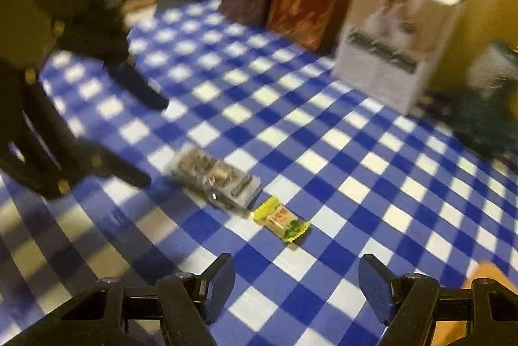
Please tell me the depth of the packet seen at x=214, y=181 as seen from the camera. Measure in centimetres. 28.2 centimetres
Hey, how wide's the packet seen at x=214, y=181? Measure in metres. 0.038 metres
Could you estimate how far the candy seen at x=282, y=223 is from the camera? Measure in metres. 0.277 metres
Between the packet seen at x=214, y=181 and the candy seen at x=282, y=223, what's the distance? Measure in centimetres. 7.0 centimetres
